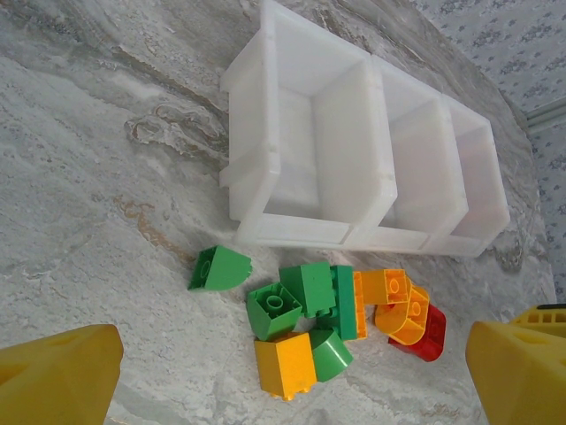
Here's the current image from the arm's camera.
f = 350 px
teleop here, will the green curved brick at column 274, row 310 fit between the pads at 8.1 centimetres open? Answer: yes
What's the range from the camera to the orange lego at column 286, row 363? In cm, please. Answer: ~25.3 centimetres
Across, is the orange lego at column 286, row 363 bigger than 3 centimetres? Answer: yes
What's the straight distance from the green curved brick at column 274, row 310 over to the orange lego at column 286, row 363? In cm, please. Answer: ~3.9 centimetres
